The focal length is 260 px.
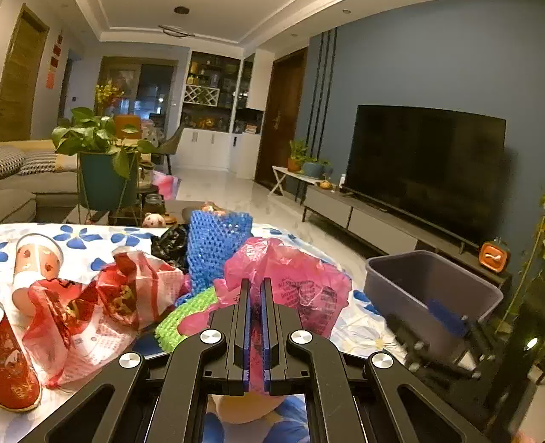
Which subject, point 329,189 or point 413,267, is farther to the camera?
point 329,189

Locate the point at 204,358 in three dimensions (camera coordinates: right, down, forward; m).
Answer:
(-0.021, 0.042, 0.071)

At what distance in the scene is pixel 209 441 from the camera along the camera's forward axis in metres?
0.14

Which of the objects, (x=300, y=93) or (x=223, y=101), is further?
(x=223, y=101)

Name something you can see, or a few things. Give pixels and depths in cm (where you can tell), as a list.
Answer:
- green net (179, 314)
- red-and-white bag (110, 305): 19.5 cm
- blue foam net (216, 241)
- crumpled pink plastic bag (297, 280): 13.3 cm
- grey plastic bin (430, 288): 48.2 cm
- potted plant (105, 165): 51.4 cm

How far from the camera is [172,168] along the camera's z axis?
13.851 ft

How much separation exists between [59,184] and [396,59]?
2826 millimetres

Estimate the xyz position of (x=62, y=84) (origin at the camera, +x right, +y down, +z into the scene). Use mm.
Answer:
(-3380, -2287, 2746)

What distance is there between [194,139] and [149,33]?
2.27 metres

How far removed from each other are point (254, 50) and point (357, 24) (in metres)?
2.21

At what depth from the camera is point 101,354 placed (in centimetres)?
15.9

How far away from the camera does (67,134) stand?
0.42 meters

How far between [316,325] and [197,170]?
15.310 ft

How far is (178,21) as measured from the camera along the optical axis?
9.845ft

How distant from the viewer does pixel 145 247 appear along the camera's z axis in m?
0.41

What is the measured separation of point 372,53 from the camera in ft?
6.85

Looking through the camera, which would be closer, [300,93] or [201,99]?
[300,93]

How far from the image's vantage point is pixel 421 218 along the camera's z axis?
164.8cm
